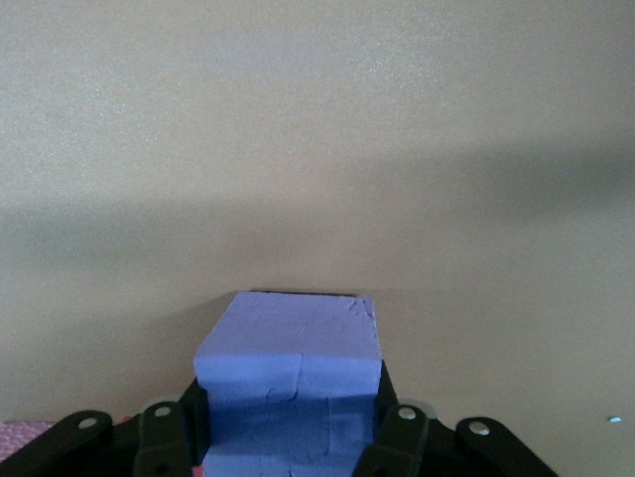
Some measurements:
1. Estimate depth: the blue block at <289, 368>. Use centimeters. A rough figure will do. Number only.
13
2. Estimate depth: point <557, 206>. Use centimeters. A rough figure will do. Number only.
18
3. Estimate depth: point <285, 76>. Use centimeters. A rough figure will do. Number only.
16
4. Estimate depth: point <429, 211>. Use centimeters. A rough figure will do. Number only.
18
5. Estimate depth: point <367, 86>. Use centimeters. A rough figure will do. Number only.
17
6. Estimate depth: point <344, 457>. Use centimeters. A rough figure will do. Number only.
14
